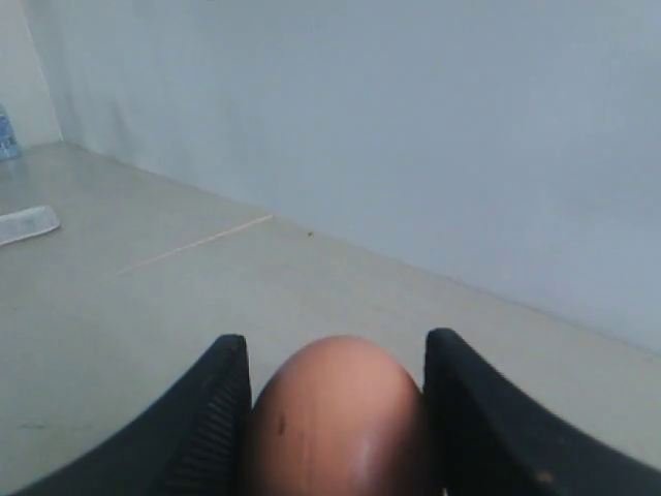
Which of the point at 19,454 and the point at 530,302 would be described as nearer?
the point at 19,454

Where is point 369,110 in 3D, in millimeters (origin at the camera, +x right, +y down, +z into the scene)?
(48, -138, 597)

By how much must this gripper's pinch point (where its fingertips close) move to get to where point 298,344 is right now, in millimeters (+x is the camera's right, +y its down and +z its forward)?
(-31, 83, 386)

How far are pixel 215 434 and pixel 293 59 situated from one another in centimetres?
63.7

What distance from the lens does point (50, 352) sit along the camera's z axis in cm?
54.8

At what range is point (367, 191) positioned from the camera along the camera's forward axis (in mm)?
646

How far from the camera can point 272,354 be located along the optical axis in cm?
49.4

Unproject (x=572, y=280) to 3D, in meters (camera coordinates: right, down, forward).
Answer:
(0.224, 0.049, 0.471)

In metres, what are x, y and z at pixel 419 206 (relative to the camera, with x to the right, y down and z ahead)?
(0.105, -0.024, 0.584)

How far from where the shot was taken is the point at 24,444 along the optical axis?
1.383 ft

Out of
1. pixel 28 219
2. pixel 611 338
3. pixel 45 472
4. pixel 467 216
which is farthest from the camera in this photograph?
pixel 28 219

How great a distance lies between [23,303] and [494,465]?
0.728 metres

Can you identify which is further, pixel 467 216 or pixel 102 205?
pixel 102 205

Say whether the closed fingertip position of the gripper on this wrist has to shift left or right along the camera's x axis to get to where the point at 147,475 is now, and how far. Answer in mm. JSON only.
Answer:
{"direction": "left", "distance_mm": 25}

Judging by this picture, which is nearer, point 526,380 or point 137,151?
point 526,380

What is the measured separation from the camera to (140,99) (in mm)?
1112

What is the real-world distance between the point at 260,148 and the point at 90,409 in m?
0.466

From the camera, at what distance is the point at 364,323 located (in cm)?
52.4

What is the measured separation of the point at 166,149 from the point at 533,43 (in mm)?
848

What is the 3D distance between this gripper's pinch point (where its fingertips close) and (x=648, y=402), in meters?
0.365

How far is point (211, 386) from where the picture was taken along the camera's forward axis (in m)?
0.091

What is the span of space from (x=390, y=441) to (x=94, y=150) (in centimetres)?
162.1

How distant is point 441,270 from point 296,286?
17.3 cm

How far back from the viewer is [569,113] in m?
0.425

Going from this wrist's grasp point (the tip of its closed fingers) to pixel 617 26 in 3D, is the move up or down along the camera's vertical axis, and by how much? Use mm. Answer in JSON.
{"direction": "up", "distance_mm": 183}

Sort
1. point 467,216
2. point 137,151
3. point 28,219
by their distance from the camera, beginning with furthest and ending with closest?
point 137,151
point 28,219
point 467,216

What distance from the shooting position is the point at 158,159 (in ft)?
3.796
